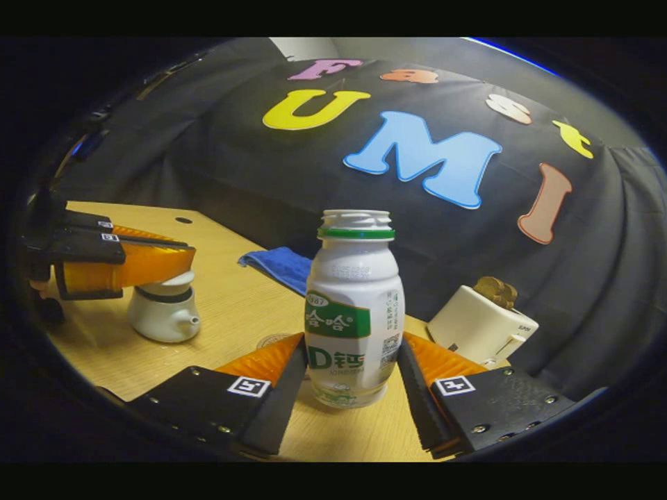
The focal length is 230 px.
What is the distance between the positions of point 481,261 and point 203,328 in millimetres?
555

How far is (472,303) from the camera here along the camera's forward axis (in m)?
0.339

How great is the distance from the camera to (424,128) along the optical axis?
49.1 cm

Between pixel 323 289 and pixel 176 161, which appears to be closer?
pixel 323 289

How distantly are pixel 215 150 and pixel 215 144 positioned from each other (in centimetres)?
2.6

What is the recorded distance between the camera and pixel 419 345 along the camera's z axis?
0.117m

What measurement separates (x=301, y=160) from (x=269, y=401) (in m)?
0.657

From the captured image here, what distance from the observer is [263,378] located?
0.084 meters

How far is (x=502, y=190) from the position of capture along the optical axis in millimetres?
432

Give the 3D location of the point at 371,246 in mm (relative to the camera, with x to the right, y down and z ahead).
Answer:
(18, -2, 110)

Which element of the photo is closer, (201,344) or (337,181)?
(201,344)

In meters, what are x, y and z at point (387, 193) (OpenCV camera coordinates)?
(0.130, -0.160, 0.535)

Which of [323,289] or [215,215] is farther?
[215,215]

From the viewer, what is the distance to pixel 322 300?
4.31 inches

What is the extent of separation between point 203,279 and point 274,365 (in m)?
0.276

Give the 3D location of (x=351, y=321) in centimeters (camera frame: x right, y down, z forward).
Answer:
(0.8, 3.8, 10.5)

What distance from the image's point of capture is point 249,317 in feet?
0.885

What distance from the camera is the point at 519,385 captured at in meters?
0.052

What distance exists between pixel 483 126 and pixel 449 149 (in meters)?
0.149

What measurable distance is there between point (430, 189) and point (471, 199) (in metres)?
0.104

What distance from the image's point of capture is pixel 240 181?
2.253 feet

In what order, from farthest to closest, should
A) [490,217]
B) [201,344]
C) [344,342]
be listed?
[490,217] → [201,344] → [344,342]

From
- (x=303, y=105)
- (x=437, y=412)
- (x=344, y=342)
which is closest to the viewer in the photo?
(x=437, y=412)
